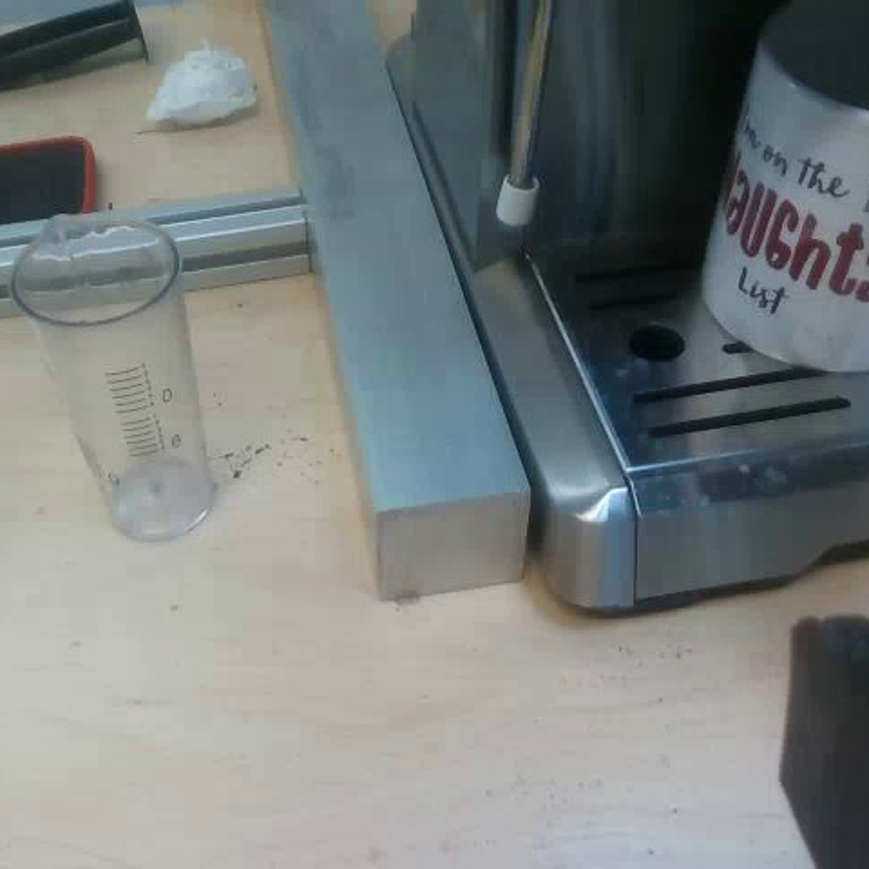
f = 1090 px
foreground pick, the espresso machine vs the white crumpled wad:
The espresso machine
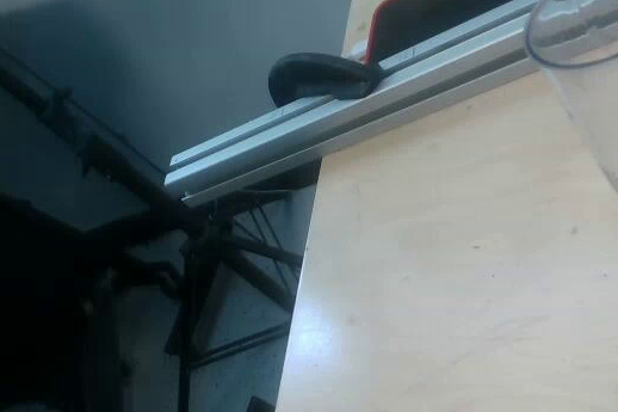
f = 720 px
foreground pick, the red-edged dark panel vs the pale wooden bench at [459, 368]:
The pale wooden bench
